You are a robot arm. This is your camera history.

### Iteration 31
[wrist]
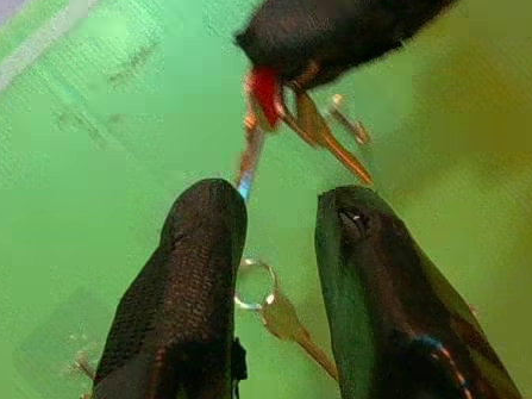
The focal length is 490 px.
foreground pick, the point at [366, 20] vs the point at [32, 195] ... the point at [366, 20]
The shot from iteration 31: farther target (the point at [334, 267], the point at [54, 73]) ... the point at [54, 73]
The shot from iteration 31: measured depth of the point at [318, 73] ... 4.5 in

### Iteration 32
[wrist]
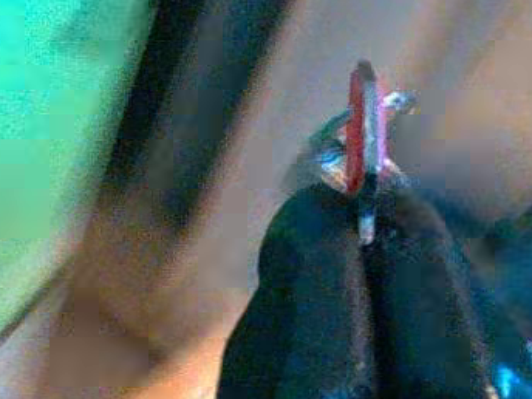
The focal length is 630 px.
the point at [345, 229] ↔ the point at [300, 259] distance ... 0.4 in
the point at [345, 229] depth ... 3.1 in
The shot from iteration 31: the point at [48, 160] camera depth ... 8.9 in
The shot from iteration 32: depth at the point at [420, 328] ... 2.6 in
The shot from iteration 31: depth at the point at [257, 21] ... 4.3 in
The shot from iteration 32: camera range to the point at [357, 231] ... 3.1 in
